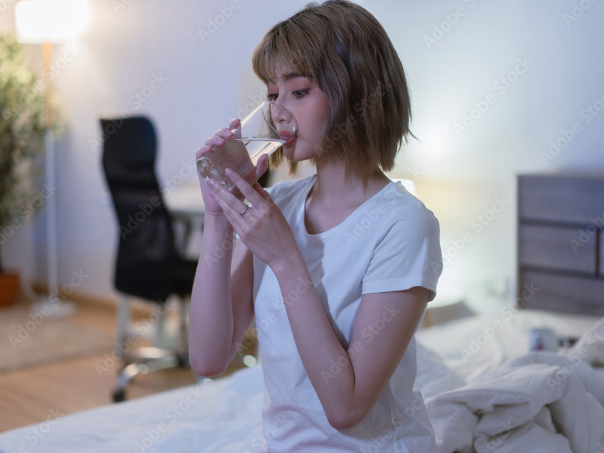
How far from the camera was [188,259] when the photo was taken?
298 centimetres

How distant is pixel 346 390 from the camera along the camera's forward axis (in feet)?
3.04

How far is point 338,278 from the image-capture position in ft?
3.36

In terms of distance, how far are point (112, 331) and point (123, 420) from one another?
2.50m

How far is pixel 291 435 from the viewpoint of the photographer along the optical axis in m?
1.04

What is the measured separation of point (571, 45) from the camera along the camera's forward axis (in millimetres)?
2242

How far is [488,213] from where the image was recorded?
2.80 m

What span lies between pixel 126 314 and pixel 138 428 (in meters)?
1.75

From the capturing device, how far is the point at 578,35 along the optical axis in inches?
86.6

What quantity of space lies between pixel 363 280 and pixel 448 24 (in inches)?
81.1

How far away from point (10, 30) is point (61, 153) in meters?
0.87

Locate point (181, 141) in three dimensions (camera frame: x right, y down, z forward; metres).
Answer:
(-0.71, -0.50, 3.86)

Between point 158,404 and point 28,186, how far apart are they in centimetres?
350

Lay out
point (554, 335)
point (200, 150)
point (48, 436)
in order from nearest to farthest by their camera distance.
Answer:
point (200, 150), point (48, 436), point (554, 335)

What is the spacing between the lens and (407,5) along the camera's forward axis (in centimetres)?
282

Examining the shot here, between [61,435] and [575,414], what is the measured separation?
1050mm

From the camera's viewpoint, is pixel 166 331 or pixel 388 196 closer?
pixel 388 196

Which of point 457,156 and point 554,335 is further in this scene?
point 457,156

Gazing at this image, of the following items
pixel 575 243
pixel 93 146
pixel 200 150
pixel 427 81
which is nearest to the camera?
pixel 200 150

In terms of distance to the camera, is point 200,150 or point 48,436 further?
point 48,436

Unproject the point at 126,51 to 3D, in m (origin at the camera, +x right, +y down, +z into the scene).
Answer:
(-1.08, -1.08, 4.07)

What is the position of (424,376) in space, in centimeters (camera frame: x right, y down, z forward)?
(29, 35, 153)

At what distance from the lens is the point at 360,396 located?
933 millimetres
